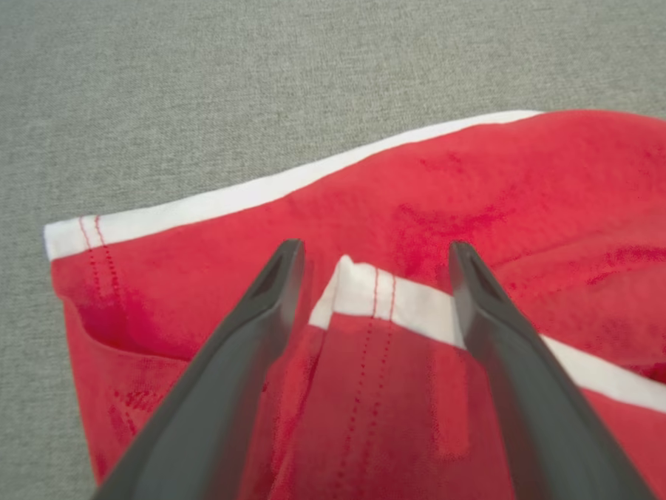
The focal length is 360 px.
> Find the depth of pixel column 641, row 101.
14.4 cm
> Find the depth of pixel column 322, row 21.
17.3 cm
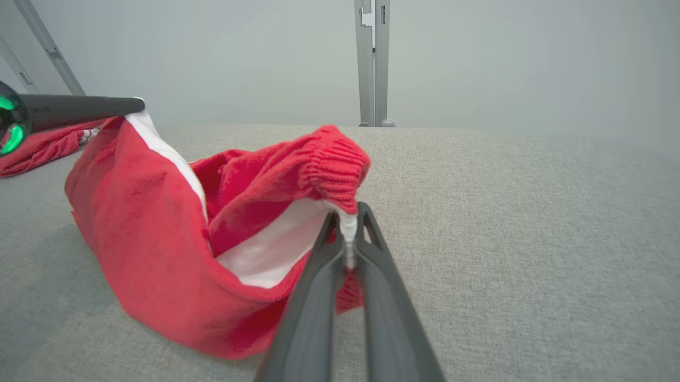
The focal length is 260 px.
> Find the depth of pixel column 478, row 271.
18.6 cm
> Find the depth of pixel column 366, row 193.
25.9 cm
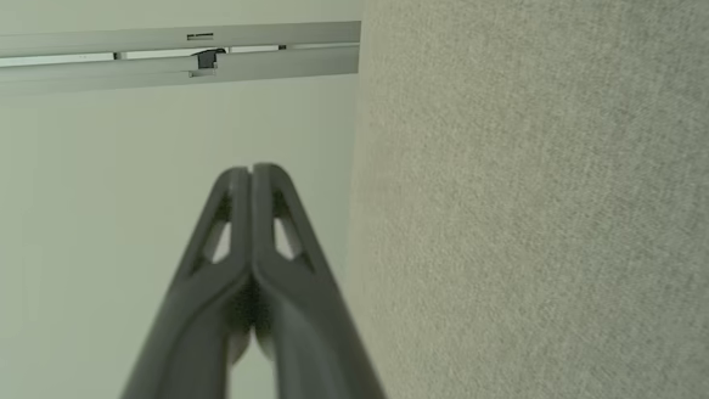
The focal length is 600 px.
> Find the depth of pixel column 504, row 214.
26.7 cm
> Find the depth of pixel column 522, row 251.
25.9 cm
